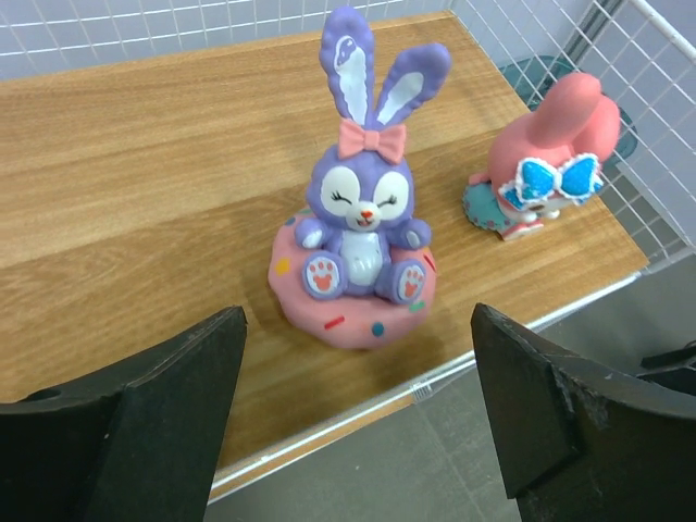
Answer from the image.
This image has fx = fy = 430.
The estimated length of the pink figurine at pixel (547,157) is 6.8 centimetres.
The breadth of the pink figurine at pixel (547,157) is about 3.9 centimetres.
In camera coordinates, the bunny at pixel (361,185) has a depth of 13.5 centimetres.
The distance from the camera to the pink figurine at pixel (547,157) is 14.7 centimetres.
